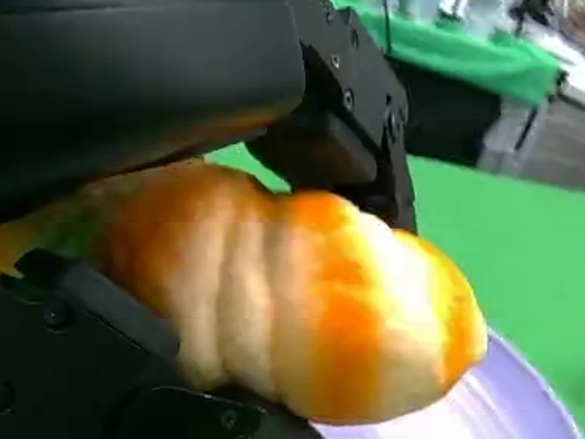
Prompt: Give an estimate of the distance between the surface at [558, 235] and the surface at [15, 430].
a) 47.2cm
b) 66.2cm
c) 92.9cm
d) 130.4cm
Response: a

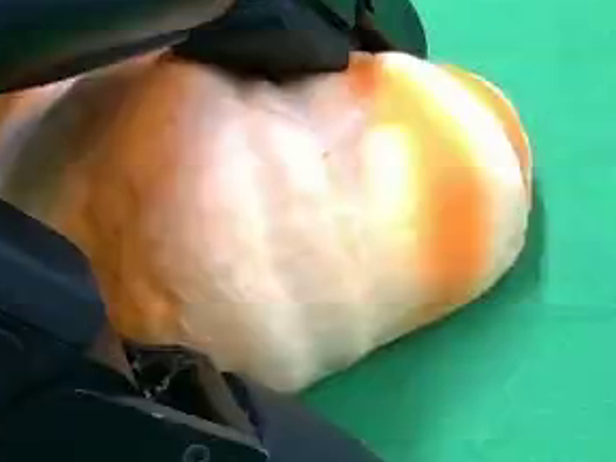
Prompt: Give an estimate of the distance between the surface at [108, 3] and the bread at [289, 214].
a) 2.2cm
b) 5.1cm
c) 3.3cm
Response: b

